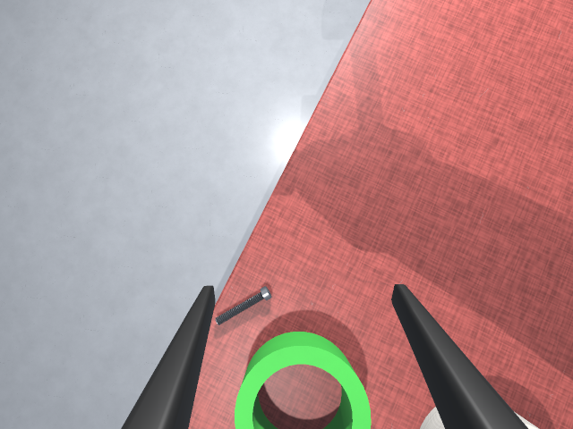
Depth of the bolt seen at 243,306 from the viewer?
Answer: approx. 292 mm
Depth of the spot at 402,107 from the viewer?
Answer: approx. 327 mm
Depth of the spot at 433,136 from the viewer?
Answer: approx. 324 mm
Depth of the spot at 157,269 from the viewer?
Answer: approx. 984 mm
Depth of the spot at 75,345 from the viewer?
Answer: approx. 954 mm
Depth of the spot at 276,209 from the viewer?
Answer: approx. 313 mm
